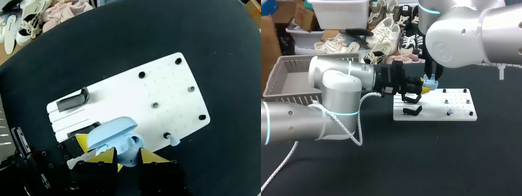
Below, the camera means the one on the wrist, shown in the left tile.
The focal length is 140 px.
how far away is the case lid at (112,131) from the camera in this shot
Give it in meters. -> approximately 0.113 m
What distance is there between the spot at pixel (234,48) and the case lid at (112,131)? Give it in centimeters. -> approximately 37.6 cm
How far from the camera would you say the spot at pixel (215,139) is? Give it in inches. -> approximately 10.4 in
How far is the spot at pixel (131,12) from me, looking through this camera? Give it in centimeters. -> approximately 29.6 cm
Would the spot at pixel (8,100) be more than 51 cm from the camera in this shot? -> nope
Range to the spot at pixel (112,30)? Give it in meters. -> approximately 0.289 m
